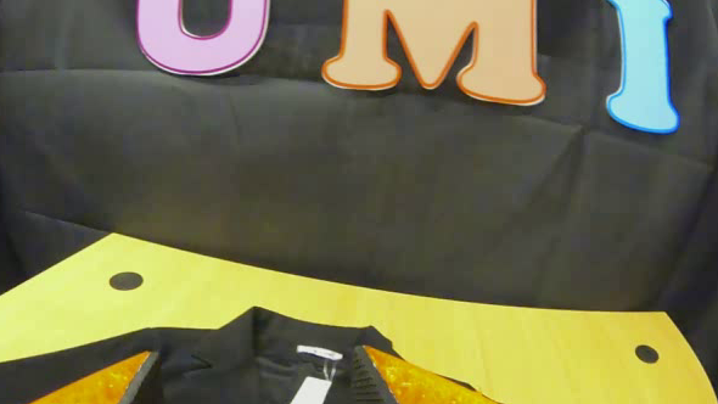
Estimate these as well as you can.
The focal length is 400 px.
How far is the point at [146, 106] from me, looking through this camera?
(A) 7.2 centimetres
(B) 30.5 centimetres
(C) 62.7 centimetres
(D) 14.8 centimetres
C
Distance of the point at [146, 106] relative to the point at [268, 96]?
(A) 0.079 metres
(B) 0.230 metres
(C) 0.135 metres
B
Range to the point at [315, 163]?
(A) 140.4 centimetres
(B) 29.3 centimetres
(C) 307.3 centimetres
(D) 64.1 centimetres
D
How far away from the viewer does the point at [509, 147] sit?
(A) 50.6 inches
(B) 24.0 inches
B
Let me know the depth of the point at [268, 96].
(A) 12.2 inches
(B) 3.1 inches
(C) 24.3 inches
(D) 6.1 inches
C
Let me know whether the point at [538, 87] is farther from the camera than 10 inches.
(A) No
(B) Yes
B
